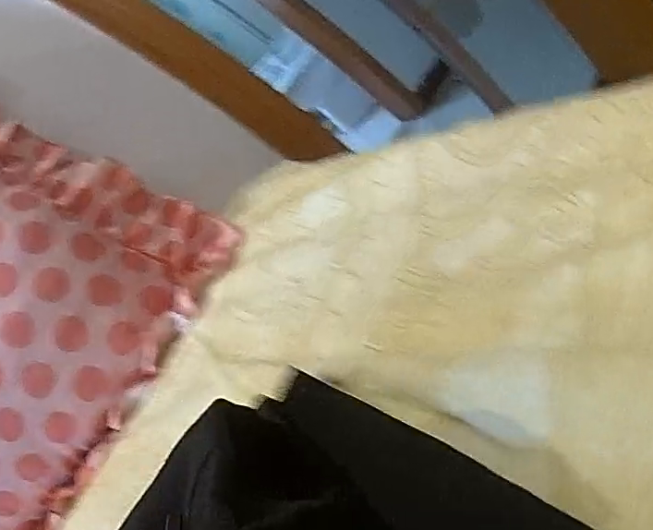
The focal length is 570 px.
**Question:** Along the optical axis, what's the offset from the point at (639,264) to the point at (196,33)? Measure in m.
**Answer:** 0.498 meters.

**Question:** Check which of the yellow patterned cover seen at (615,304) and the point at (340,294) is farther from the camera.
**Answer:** The point at (340,294).

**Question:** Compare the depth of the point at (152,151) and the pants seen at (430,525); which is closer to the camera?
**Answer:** The pants seen at (430,525).

